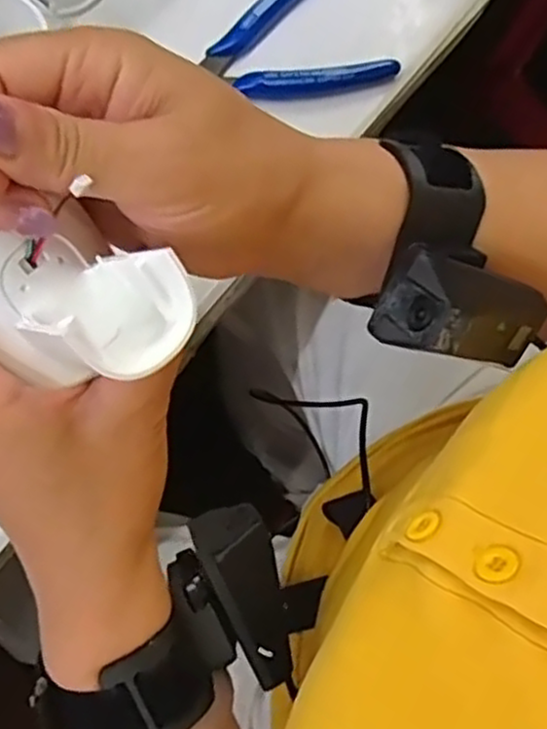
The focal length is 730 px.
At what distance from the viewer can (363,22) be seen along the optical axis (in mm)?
404

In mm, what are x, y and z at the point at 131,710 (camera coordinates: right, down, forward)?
(-48, 116, 240)

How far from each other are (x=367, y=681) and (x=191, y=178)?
0.17 metres

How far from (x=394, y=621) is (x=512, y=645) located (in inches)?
1.79

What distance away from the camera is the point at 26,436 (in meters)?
0.21

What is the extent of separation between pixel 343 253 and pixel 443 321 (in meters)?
0.04

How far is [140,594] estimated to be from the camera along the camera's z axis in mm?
245

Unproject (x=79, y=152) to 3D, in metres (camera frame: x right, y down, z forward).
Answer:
(-0.051, -0.055, 0.188)

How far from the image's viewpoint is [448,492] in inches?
9.90

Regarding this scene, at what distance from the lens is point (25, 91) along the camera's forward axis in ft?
0.63

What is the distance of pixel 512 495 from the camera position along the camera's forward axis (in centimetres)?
23.4

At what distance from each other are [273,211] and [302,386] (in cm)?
35.2

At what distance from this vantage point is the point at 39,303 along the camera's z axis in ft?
0.70

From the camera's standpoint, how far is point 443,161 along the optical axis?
0.27 metres

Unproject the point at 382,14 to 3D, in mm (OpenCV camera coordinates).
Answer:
(59, -193, 407)

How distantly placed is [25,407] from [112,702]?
0.10 m

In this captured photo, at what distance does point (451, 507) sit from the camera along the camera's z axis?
0.25 m
